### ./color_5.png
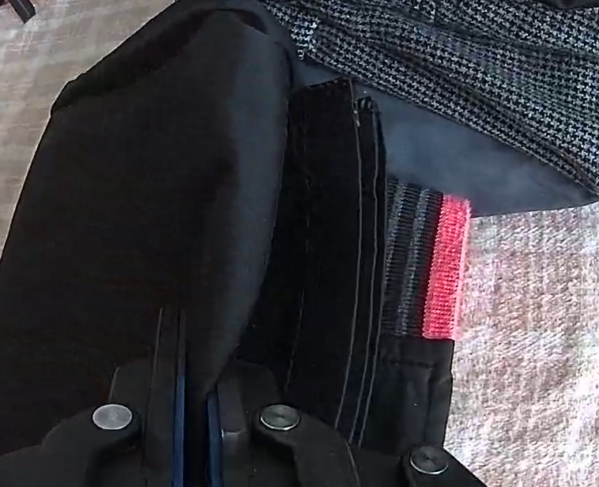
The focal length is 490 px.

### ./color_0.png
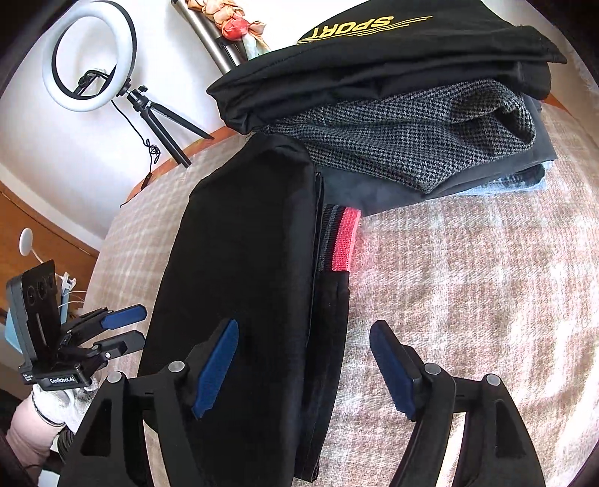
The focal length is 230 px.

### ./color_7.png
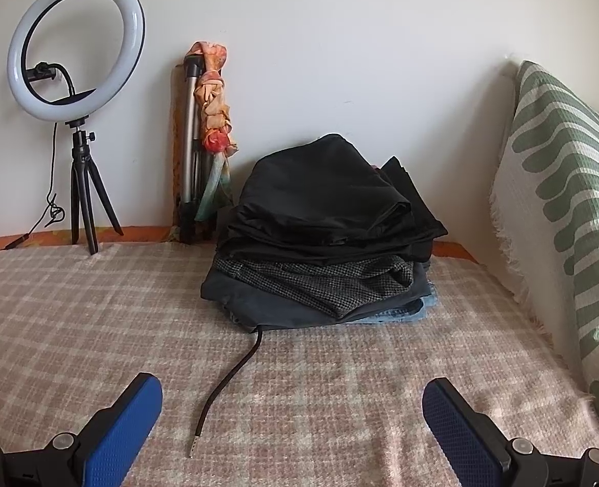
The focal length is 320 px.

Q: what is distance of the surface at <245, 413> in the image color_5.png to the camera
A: Close to 8.4 centimetres.
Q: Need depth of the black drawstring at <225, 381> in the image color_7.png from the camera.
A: Somewhere near 26.1 centimetres.
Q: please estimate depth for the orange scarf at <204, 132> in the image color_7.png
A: That's 44.2 centimetres.
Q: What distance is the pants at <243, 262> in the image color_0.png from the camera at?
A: That's 15.4 centimetres.
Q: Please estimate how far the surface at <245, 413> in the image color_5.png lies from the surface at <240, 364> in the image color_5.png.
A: Straight line: 1.6 centimetres.
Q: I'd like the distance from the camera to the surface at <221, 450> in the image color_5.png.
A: It's roughly 7.4 centimetres from the lens.
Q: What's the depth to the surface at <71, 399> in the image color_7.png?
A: It's roughly 21.1 centimetres from the lens.
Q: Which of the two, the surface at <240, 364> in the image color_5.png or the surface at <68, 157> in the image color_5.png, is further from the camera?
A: The surface at <68, 157> in the image color_5.png is the farther one.
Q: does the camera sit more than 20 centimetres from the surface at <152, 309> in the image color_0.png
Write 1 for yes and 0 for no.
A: 1
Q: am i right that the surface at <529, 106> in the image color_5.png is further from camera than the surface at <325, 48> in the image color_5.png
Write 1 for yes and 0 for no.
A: 0
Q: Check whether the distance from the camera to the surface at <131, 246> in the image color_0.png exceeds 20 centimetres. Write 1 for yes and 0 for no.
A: 1
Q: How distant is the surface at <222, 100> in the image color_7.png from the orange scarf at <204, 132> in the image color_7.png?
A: They're about 5.5 centimetres apart.
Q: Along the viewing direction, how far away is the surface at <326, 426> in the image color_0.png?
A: 11.5 centimetres, roughly.
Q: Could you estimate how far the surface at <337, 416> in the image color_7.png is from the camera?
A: It's about 24.1 centimetres away.
